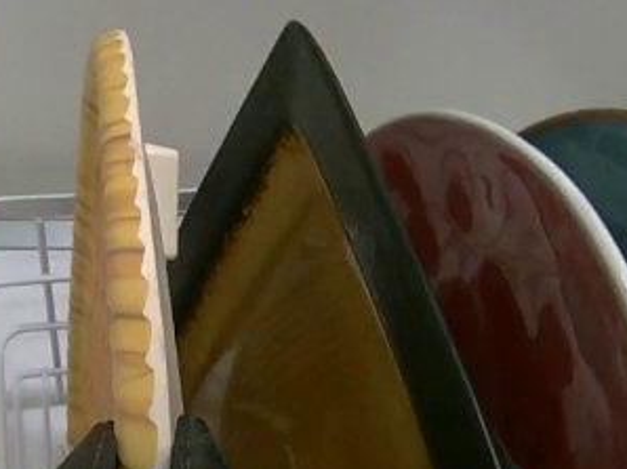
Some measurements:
* **the red marbled plate at [533, 354] camera range (mm):** 205
* **the surface at [318, 129] camera range (mm):** 225
* **the surface at [131, 3] camera range (mm):** 413
* **the square mustard-yellow plate at [312, 396] camera range (mm):** 228
* **the tan-orange plate at [116, 247] camera range (mm):** 152
* **the surface at [524, 360] camera range (mm):** 208
* **the surface at [417, 13] or the surface at [548, 350] nearer camera:** surface at [548, 350]
